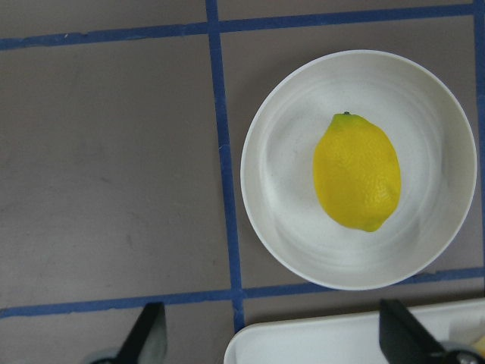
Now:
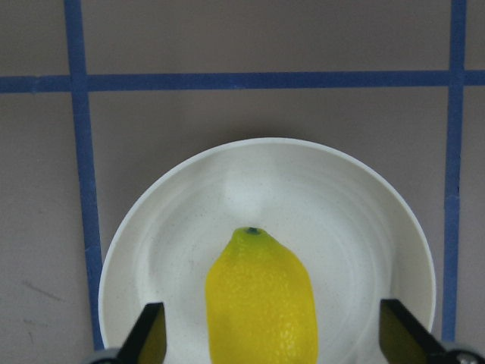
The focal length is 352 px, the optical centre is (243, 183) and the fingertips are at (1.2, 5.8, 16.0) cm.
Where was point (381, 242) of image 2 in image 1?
[432, 129]
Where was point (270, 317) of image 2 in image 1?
[366, 172]
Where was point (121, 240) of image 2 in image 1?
[253, 131]
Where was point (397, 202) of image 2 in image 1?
[445, 94]
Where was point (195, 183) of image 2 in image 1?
[297, 92]
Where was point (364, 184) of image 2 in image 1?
[419, 84]
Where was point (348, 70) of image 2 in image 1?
[400, 8]
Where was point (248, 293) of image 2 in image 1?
[349, 155]
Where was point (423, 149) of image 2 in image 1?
[458, 61]
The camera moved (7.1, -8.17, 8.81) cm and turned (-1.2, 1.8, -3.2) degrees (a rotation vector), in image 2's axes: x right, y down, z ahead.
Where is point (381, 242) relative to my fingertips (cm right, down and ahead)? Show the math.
In image 1: (432, 129)
Lens distortion: small
Corrected for the turn = (432, 129) rotated by (1.2, -1.8, 3.2) degrees = (421, 133)
Parallax in y = 133 - 242 = -109 px
Pixels from centre = 133 - 183 = -50 px
Depth = (focal length * move down - pixels from centre * move ahead) / parallax = (352 * (-8.17) - (-50) * 8.81) / (-109) = (-2875.84 - (-440.5)) / (-109) = -2435.34 / (-109) = 22.3 cm
Right of the camera = (x - centre x) * depth / focal length = (381 - 243) * 22.3 / 352 = 8.7 cm
Down from the camera = (y - centre y) * depth / focal length = (242 - 183) * 22.3 / 352 = 3.7 cm
Offset = (right, down, depth) - fingertips = (8.7, 3.7, 22.3) - (1.2, 5.8, 16.0) = (7.5, -2.1, 6.3) cm
Would the fingertips close on that exact spot? no
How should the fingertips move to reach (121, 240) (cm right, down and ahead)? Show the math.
In image 1: (253, 131)
Lens distortion: small
Corrected for the turn = (253, 131) rotated by (1.2, -1.8, 3.2) degrees = (245, 124)
Parallax in x = 245 - 121 = 124 px
Pixels from centre = 245 - 243 = 2 px
Depth = (focal length * move right - pixels from centre * move ahead) / parallax = (352 * 7.1 - 2 * 8.81) / 124 = (2499.2 - 17.62) / 124 = 2481.58 / 124 = 20.0 cm
Right of the camera = (x - centre x) * depth / focal length = (121 - 243) * 20.0 / 352 = -6.9 cm
Down from the camera = (y - centre y) * depth / focal length = (240 - 183) * 20.0 / 352 = 3.2 cm
Offset = (right, down, depth) - fingertips = (-6.9, 3.2, 20.0) - (1.2, 5.8, 16.0) = (-8.1, -2.6, 4.0) cm
Would the fingertips close on that exact spot? no
